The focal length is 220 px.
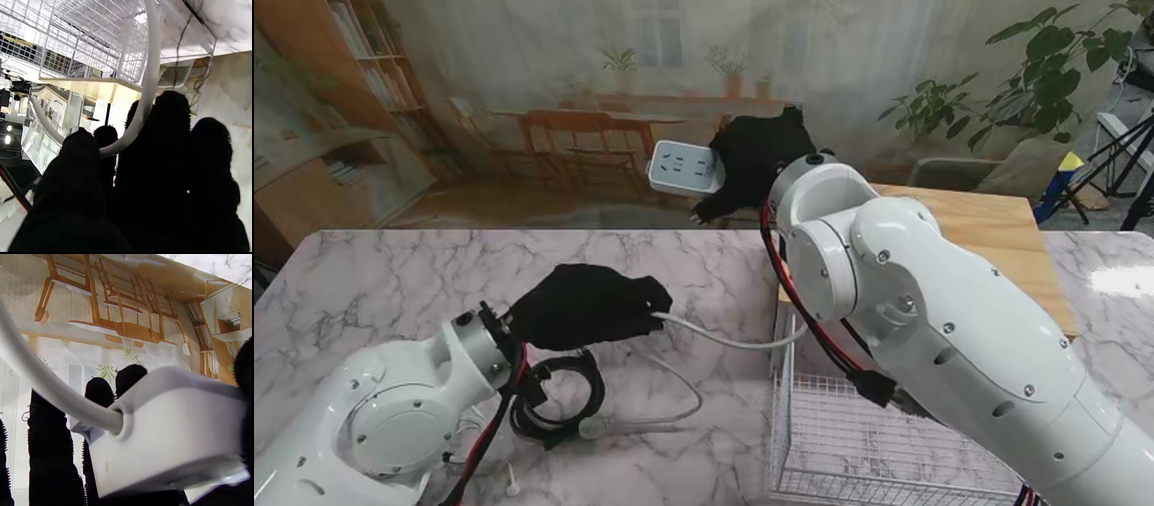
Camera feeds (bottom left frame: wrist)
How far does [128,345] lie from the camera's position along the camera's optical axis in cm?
69.9

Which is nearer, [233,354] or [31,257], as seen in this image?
[31,257]

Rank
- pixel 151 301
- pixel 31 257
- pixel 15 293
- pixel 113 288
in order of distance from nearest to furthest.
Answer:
pixel 15 293 < pixel 31 257 < pixel 113 288 < pixel 151 301

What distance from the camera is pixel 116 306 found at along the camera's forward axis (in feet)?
2.368

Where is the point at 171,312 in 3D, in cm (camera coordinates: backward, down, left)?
(-90.5, -27.3, -18.1)

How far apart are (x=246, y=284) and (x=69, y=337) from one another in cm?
48.8

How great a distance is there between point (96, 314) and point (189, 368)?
408 millimetres

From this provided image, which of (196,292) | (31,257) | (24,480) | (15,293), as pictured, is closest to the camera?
(24,480)

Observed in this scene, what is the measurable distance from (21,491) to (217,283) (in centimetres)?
111.2

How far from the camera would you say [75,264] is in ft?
2.261

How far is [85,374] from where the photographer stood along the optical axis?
0.586 meters

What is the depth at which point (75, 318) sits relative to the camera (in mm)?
616

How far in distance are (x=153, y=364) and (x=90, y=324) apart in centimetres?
24.4

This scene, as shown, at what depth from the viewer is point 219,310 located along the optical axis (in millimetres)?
1128

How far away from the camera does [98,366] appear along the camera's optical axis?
2.016 ft

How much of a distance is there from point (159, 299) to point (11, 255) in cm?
55.0

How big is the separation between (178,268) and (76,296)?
497 mm

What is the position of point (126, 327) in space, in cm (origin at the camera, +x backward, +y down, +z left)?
(-71.7, -17.2, 0.0)

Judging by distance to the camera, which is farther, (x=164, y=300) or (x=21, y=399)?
(x=164, y=300)

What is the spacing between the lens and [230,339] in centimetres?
113.0

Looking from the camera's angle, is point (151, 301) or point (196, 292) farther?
point (196, 292)

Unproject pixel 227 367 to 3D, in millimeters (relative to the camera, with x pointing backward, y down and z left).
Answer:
(-1012, -56, -445)

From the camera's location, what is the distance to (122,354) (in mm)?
674
